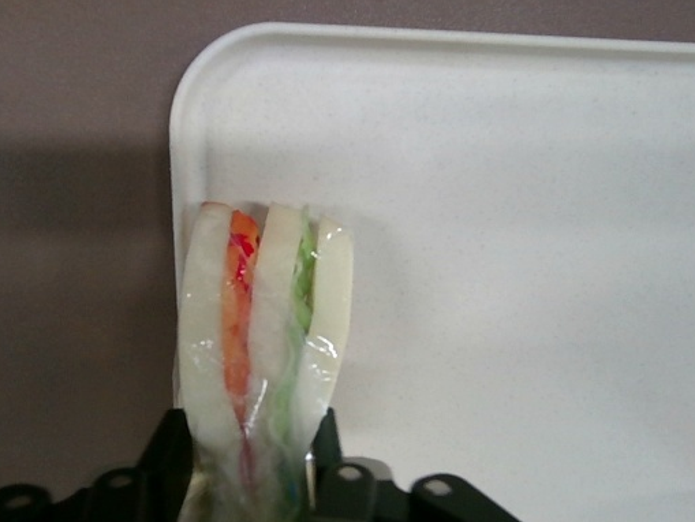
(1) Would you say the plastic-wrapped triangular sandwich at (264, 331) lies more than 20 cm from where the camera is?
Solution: No
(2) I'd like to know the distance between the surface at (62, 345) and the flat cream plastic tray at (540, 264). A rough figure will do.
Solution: 18 cm
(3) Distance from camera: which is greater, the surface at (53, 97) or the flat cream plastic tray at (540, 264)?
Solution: The flat cream plastic tray at (540, 264)
